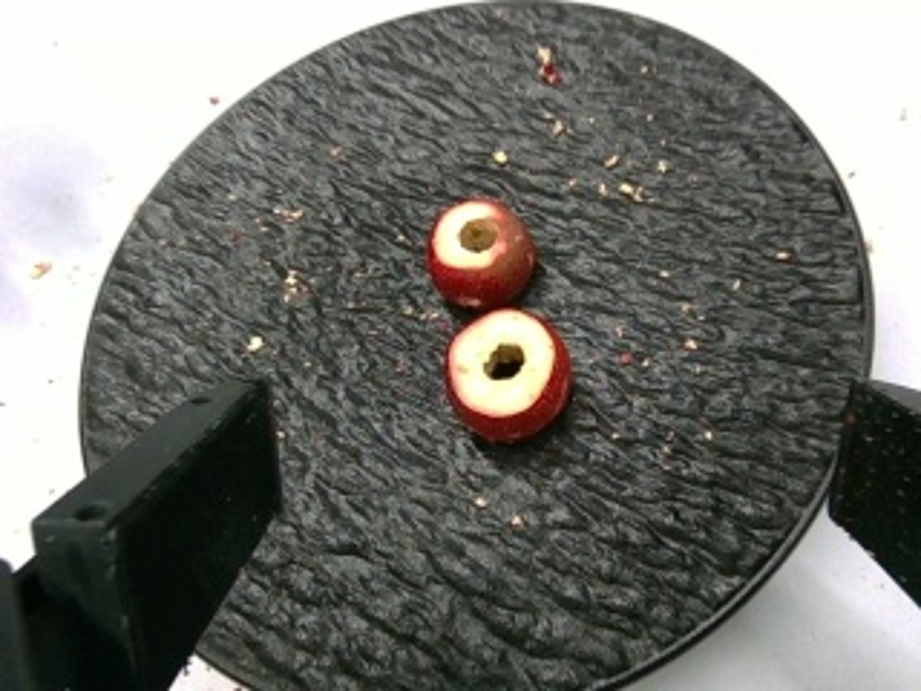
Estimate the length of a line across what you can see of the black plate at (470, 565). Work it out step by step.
Actual size ≈ 20.6 cm
Opposite edges: (87, 345), (870, 345)
Apparent size = 870 - 87 = 783 px
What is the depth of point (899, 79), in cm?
19.0
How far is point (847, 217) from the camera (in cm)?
15.1
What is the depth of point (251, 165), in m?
0.21
